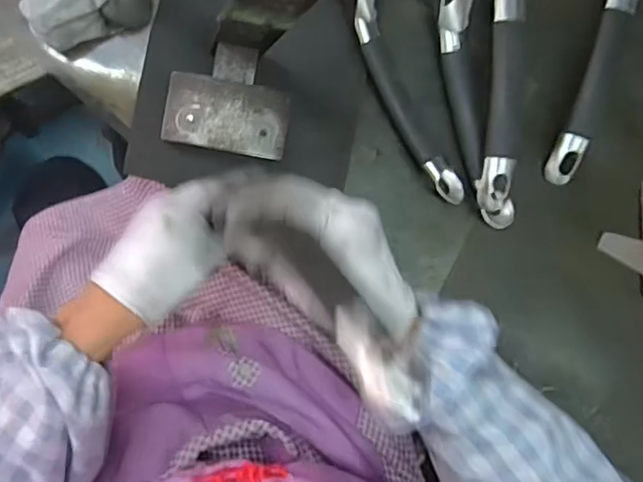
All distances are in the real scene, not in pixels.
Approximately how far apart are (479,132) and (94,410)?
14.14 inches

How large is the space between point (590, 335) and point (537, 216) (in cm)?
12.3

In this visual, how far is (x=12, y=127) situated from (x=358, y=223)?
1019 mm

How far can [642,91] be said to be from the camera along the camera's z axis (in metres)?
0.53

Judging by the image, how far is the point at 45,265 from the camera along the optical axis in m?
0.54

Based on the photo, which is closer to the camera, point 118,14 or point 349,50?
point 118,14

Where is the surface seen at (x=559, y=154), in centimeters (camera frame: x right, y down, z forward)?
(20.3, -7.9, 51.2)

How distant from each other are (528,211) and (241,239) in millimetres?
301

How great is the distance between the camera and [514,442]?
37.6 cm

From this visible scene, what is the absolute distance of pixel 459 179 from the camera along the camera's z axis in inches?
19.03

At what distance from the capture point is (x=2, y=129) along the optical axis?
3.407 feet

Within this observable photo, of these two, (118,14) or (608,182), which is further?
(608,182)

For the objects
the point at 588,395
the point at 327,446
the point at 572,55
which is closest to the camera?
the point at 327,446

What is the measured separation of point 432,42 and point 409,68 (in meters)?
0.03

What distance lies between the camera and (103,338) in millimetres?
330

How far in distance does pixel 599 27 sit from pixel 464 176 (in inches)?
6.84

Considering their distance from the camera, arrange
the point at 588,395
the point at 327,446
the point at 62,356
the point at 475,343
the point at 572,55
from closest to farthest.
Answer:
the point at 62,356, the point at 475,343, the point at 327,446, the point at 572,55, the point at 588,395

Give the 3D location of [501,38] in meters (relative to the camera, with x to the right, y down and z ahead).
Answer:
(0.145, -0.168, 0.460)

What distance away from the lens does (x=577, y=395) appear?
0.56m

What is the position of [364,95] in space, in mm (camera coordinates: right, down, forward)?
(34, -123, 458)

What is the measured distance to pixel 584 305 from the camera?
0.56 meters

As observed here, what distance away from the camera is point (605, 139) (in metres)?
0.51

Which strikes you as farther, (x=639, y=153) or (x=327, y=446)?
(x=639, y=153)
